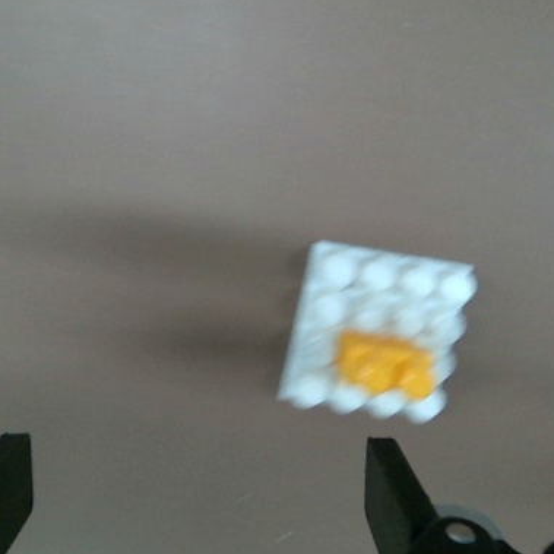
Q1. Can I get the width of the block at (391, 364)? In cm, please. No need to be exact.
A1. Close to 5 centimeters.

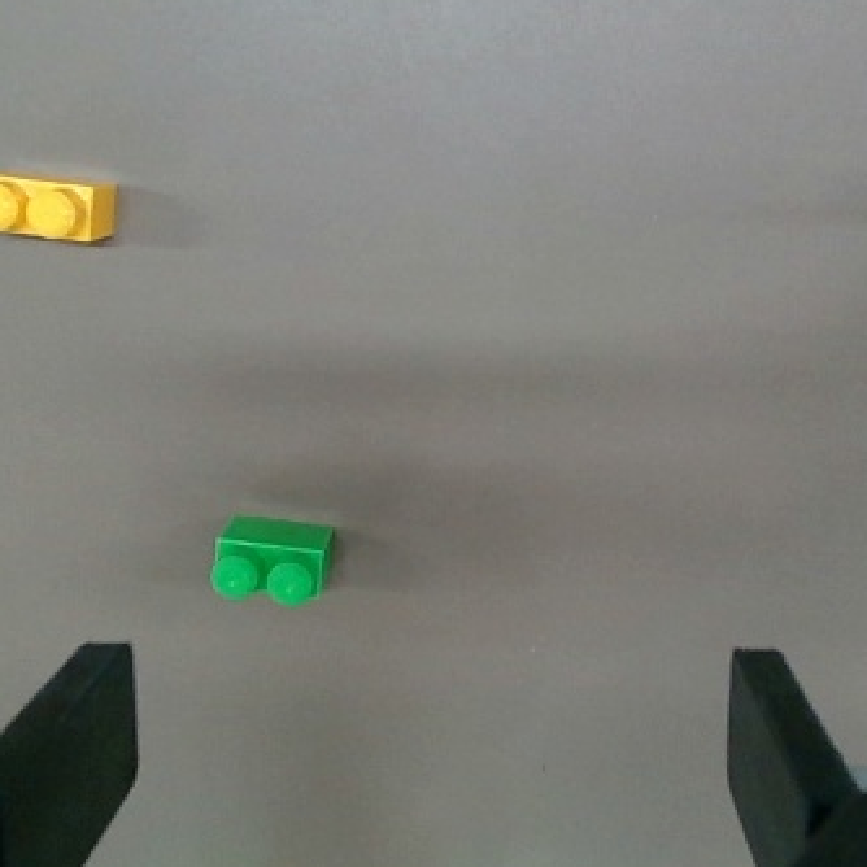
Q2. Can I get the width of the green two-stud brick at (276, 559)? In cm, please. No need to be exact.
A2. Close to 7 centimeters.

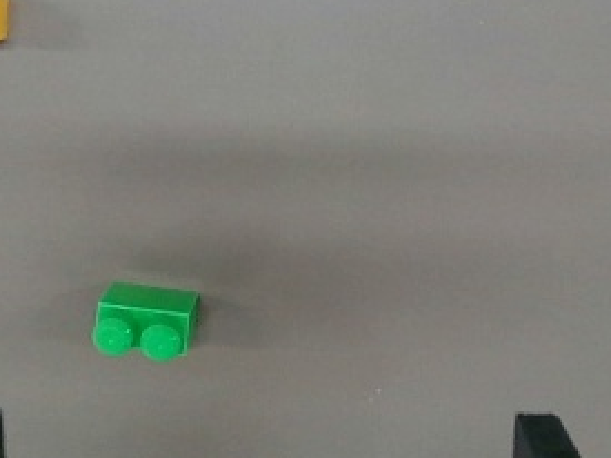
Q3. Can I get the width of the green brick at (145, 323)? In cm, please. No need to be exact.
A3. Close to 7 centimeters.

